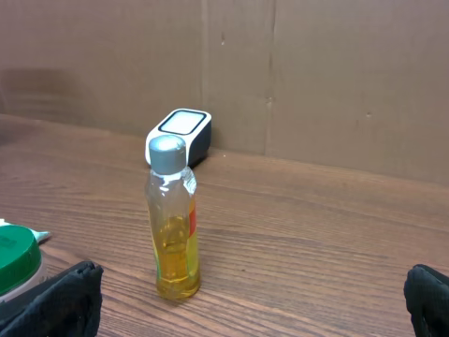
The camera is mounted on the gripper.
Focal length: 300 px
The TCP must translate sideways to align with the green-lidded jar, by eight inches to the left.
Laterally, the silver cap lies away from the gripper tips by three inches to the left.
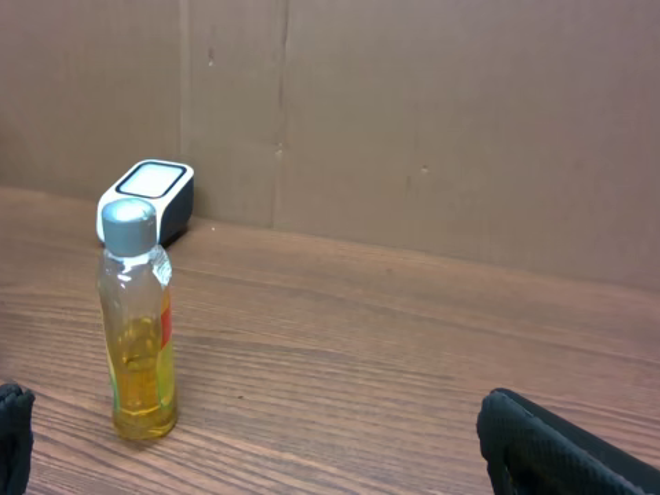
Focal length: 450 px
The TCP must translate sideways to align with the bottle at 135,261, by three inches to the left.
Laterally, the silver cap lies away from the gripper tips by three inches to the left.
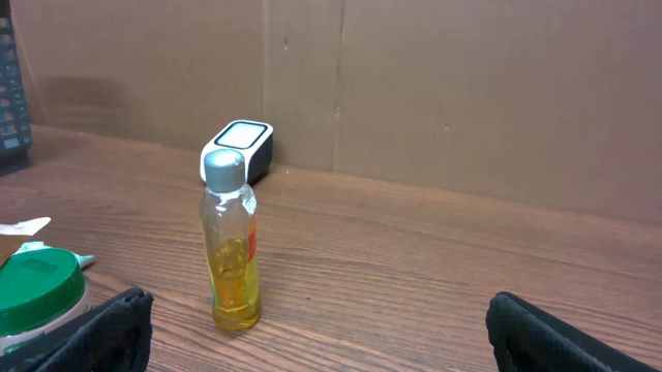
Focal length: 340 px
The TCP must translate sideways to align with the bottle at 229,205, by three inches to the left.
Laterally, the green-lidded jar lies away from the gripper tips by eight inches to the left.
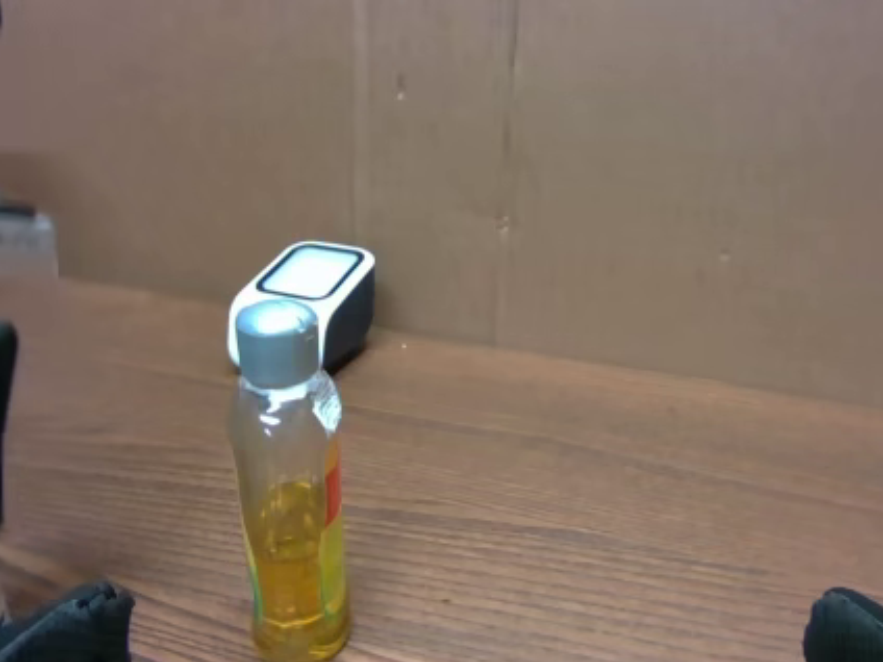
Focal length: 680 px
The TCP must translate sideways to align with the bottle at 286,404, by three inches to the left.
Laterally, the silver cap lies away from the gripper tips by three inches to the left.
